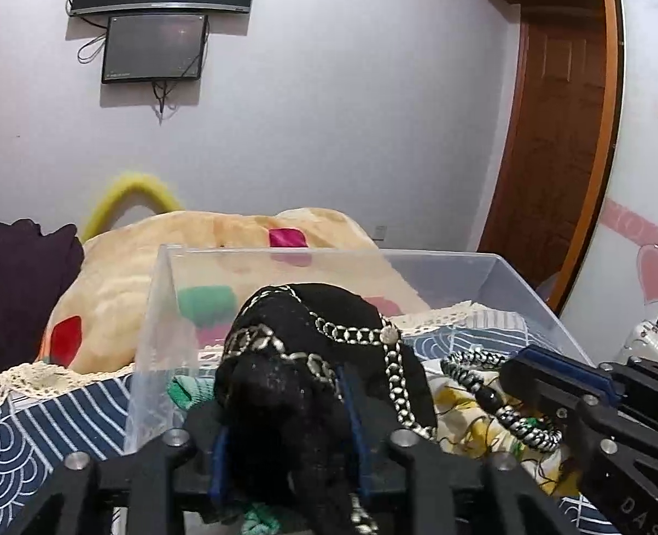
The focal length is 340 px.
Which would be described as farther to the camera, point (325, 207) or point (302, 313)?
point (325, 207)

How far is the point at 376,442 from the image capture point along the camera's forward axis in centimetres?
7.6

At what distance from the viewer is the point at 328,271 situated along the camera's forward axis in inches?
8.51

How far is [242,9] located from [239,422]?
144.1 centimetres

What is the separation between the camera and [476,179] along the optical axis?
207.6 cm

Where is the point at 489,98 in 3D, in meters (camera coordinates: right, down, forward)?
(1.072, -1.107, 1.820)

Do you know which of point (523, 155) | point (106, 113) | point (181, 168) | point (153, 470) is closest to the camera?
point (153, 470)

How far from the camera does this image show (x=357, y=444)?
0.075 metres

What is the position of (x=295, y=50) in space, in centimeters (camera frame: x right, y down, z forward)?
(-11.9, -94.5, 123.6)

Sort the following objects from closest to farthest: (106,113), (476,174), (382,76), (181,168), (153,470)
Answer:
(153,470) < (106,113) < (181,168) < (382,76) < (476,174)

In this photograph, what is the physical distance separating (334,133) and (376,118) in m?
0.246

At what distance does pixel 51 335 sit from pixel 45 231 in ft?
3.501

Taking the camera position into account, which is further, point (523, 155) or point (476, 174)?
point (476, 174)

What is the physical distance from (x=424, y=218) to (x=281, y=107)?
111.5 centimetres

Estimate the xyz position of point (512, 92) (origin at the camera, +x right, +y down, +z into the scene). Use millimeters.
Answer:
(1256, -1174, 1790)

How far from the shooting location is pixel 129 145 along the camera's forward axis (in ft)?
3.668

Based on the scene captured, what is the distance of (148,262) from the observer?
20.26 inches

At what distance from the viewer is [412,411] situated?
4.61 inches

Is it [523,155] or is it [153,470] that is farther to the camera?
[523,155]

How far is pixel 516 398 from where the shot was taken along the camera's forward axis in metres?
0.123

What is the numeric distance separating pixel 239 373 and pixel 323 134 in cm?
154.6

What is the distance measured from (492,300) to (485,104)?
6.916 feet

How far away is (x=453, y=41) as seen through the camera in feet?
5.007
